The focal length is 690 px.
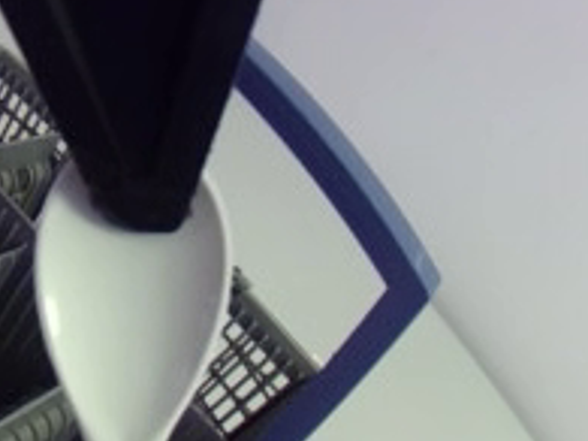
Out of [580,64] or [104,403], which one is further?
[580,64]

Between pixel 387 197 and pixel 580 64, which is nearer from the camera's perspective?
pixel 387 197

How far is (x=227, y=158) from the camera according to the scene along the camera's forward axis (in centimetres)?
65.9

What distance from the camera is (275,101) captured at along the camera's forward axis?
0.175 metres

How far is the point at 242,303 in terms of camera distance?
28.1cm

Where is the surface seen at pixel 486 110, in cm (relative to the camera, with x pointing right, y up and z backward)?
(20.7, 11.8, -70.2)

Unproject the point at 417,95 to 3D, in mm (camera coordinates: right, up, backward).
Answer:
(138, 136, -735)

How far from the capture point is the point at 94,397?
94mm

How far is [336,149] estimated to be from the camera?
174 millimetres

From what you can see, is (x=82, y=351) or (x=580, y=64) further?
(x=580, y=64)

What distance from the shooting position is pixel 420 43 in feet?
2.379

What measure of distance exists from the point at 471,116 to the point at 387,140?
101 millimetres

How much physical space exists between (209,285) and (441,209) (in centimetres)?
65.6

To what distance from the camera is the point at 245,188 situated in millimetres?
634

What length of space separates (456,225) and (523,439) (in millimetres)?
235

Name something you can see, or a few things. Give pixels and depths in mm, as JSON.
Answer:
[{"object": "spoon", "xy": [140, 333], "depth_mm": 99}]

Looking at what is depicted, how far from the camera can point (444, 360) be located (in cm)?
66.1

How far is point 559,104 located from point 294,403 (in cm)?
57.6
